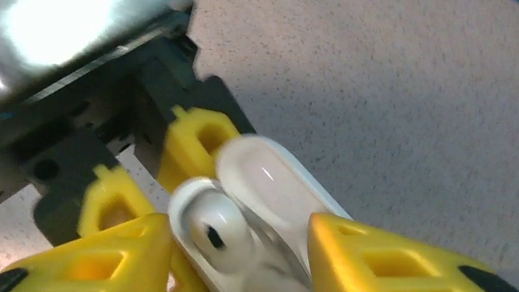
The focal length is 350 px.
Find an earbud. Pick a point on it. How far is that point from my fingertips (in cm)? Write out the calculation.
Where the fingertips would meet: pixel (239, 231), depth ≈ 9.3 cm
Earbud: pixel (220, 234), depth ≈ 9.5 cm
Forward = object depth - fingertip depth = 9.5 - 9.3 = 0.2 cm
Right of the fingertips ≈ -0.5 cm
Down from the fingertips ≈ 0.1 cm
Distance = √(forward² + right² + down²) = √(0.2² + (-0.5)² + 0.1²) = 0.5 cm
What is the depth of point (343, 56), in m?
0.393
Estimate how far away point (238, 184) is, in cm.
10.4
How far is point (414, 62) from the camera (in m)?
0.391
